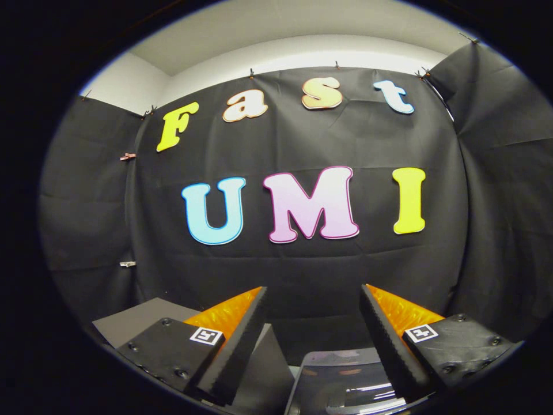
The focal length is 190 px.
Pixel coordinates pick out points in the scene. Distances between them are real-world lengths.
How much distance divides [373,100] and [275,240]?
0.908 m

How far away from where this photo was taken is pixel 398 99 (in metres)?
0.669

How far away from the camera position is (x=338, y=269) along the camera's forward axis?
701 mm

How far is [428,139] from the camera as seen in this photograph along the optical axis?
2.065 ft

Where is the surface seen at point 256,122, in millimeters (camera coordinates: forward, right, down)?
(827, -117, -467)

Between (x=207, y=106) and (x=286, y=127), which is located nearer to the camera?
(x=286, y=127)

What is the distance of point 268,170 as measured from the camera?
797 mm

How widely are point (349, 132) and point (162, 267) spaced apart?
127.5 centimetres

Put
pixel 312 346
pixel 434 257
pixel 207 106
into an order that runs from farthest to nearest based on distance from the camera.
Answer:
pixel 207 106 → pixel 312 346 → pixel 434 257

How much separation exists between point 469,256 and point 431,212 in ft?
1.189

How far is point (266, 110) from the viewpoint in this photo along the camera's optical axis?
82.1 cm

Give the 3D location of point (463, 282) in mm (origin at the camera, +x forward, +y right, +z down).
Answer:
(502, 893, 426)

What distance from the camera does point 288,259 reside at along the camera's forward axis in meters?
0.752

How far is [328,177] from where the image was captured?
28.92 inches

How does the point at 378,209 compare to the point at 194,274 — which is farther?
the point at 194,274

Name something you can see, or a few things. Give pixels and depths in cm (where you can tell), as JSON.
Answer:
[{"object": "glossy translucent panel", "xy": [342, 377]}, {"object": "black cloth wall", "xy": [315, 271], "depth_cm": 72.2}]

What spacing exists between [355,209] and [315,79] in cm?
81.7

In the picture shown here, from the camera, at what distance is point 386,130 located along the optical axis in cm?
68.4
